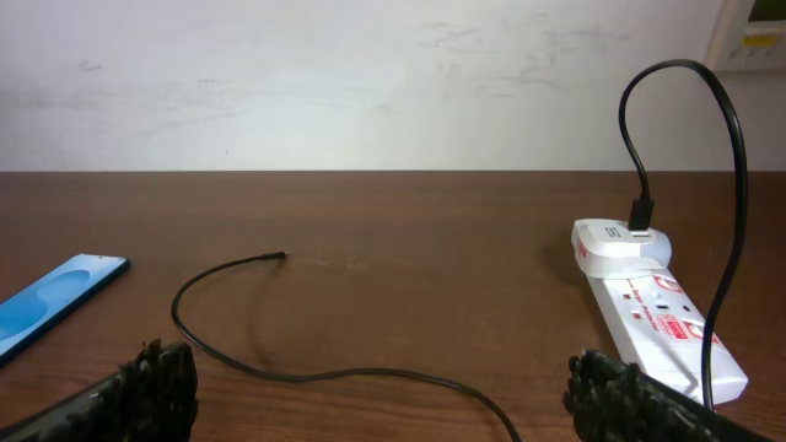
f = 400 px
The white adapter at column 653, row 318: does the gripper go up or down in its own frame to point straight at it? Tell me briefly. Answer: It's down.
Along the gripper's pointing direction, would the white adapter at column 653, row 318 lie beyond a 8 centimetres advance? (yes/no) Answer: Yes
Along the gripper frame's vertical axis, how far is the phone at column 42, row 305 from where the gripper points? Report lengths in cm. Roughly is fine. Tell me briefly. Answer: Move the gripper 16 centimetres down.
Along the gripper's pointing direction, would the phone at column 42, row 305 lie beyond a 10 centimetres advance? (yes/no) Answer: Yes
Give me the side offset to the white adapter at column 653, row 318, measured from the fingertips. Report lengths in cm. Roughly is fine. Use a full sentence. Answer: Taken left-right from the claw, the white adapter at column 653, row 318 is located 20 centimetres to the right.
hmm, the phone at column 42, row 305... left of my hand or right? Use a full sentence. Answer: With the gripper as reference, the phone at column 42, row 305 sits to the left.
